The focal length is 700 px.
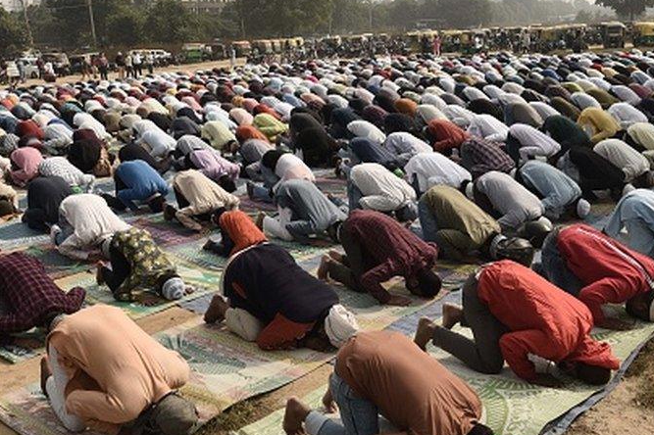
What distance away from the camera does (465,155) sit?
28.6 ft

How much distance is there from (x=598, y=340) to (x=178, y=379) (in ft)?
8.70

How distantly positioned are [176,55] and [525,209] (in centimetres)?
3939

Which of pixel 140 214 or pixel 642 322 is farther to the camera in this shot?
pixel 140 214

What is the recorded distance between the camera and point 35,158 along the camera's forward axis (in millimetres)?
10278

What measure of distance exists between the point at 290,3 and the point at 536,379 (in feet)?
182

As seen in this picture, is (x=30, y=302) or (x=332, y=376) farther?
(x=30, y=302)

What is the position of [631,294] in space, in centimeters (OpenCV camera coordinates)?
(208, 53, 463)

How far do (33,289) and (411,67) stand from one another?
59.5 ft

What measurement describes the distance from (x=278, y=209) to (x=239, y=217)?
1210 mm

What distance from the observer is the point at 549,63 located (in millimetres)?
19284

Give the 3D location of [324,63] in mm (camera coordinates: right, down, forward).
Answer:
(-107, -6080, 27350)

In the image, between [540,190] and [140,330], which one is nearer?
[140,330]

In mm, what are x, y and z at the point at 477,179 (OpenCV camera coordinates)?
(1529, -382, 6958)

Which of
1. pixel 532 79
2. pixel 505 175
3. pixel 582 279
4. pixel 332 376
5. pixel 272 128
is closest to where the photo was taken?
pixel 332 376

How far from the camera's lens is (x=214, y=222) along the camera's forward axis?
7.75 metres

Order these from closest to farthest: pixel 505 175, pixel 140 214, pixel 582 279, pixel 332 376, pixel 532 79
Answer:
pixel 332 376, pixel 582 279, pixel 505 175, pixel 140 214, pixel 532 79

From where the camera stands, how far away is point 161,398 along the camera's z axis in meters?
3.82

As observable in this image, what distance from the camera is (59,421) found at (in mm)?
4128

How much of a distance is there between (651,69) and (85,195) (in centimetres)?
1310

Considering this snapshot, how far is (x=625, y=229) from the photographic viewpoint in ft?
19.0

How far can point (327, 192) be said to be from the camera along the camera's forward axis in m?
9.20

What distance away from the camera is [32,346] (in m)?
5.15
